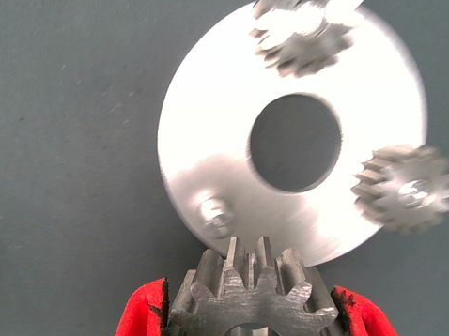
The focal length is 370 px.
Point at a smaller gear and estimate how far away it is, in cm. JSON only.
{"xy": [305, 16], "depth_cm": 14.8}
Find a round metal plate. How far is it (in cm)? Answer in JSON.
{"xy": [222, 85], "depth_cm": 17.9}
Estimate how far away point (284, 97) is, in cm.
18.9
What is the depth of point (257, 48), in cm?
17.6
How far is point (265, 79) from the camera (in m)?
0.180
